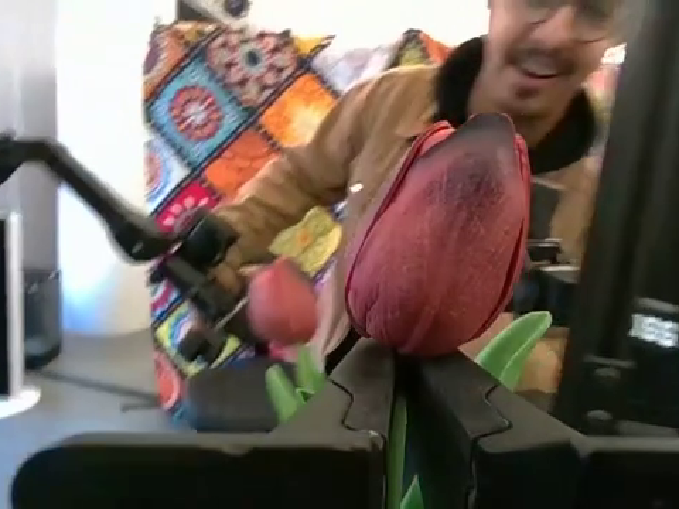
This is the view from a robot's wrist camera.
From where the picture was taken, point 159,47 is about 70.0 inches away.
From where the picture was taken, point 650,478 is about 1.3 inches away.
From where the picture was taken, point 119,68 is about 107.7 inches away.
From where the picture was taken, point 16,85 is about 110.9 inches away.
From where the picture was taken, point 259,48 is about 70.8 inches away.
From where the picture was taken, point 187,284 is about 31.2 inches away.
